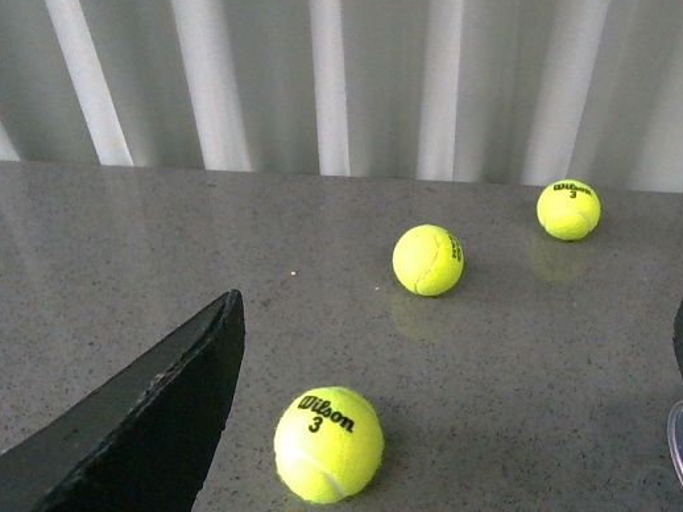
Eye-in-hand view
What is the projected distance from the fingertips to the ball seen at x=330, y=438 along the approach direction?
12.2 cm
What horizontal-and-vertical displacement aligns the gripper with the ball seen at x=330, y=438?
5.4 cm left and 20.7 cm down
